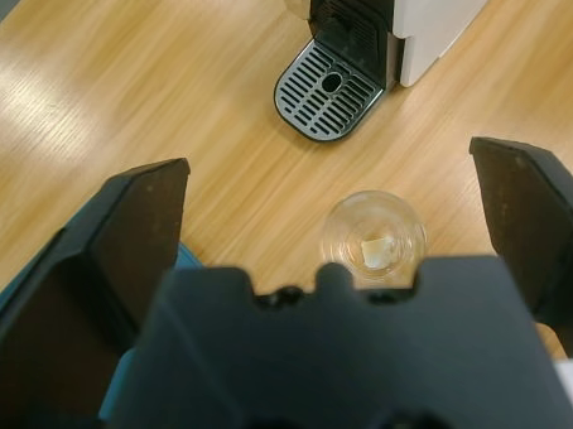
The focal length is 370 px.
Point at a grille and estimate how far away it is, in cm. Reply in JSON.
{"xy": [324, 97], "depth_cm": 33.4}
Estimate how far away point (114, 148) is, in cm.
37.8
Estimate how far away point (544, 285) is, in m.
0.09
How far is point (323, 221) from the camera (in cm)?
34.0
